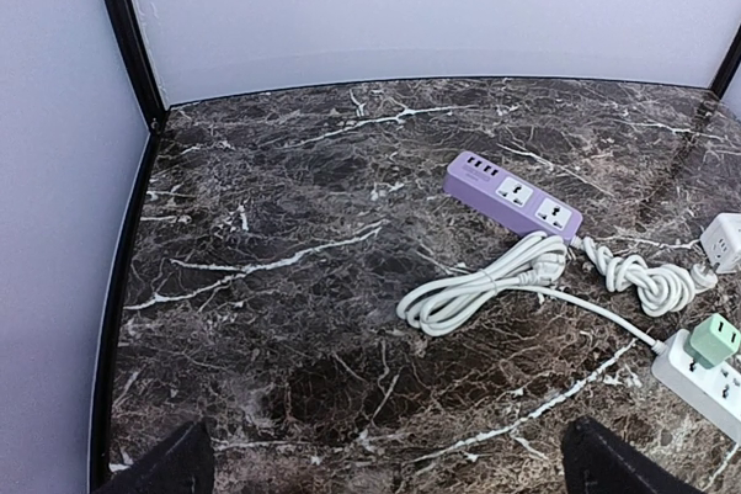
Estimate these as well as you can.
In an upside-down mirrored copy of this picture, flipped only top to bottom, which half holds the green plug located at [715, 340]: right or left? right
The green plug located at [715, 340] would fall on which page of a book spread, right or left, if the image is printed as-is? right
